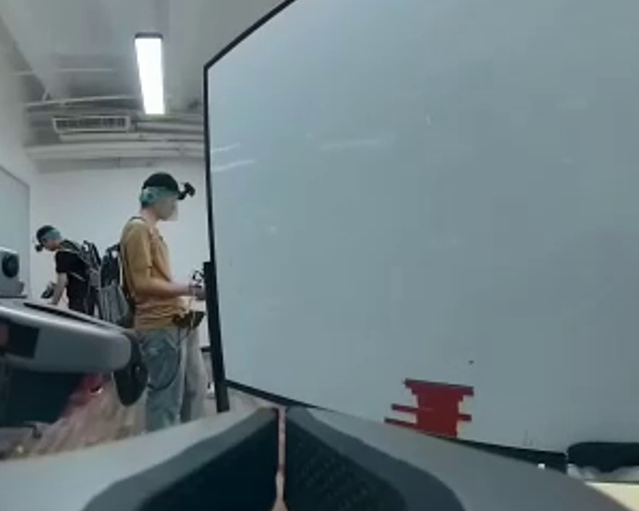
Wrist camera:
the red eraser at [432, 409] depth value:
46.8 cm
farther from lens, the surface at [449, 46] or the surface at [125, 78]:
the surface at [125, 78]
depth to the surface at [369, 187]:
53.7 cm
